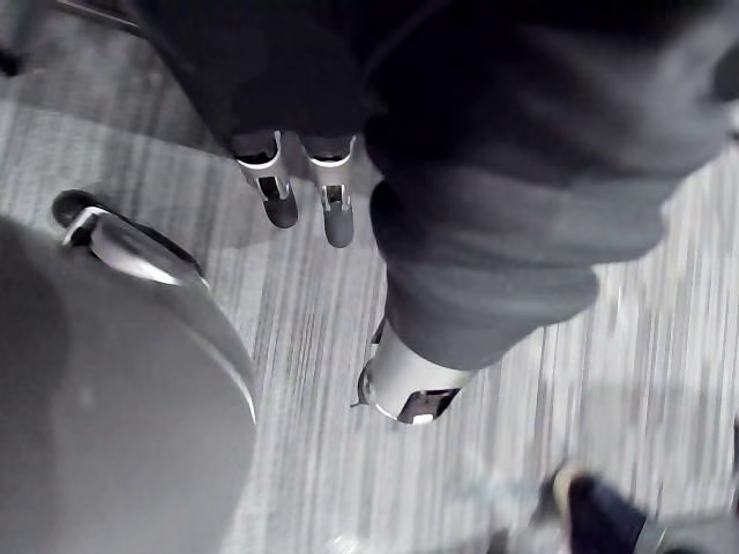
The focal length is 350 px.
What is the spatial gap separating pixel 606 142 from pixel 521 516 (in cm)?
91.9

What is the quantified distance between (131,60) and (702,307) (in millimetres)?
1452

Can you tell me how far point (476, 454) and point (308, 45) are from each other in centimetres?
79.3

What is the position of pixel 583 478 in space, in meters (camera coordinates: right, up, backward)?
(0.440, -0.412, -0.754)

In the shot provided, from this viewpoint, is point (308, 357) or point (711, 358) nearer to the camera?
point (308, 357)

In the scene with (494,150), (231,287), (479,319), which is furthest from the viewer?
(231,287)

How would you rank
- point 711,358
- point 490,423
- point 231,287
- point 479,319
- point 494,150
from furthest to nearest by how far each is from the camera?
point 711,358 > point 490,423 > point 231,287 > point 479,319 > point 494,150

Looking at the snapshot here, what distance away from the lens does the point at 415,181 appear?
0.238ft

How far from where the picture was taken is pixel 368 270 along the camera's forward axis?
2.110 ft

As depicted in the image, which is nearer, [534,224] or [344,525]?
[534,224]

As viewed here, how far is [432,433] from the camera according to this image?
687 mm

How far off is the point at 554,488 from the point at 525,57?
97.1 cm

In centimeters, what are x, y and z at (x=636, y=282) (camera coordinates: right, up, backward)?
(66.6, 1.6, -90.6)

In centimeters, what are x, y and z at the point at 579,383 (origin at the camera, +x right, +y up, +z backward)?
(47.4, -22.8, -83.2)

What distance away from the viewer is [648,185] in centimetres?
7.1

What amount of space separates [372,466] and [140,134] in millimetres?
667

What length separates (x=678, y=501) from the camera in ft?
3.19

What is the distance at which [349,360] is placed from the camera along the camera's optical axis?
630 mm

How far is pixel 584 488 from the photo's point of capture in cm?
72.0

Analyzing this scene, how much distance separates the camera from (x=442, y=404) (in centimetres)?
20.8

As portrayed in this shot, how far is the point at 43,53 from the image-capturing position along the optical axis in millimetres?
474

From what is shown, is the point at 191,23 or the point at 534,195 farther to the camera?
the point at 191,23

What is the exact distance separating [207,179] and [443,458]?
66.7cm
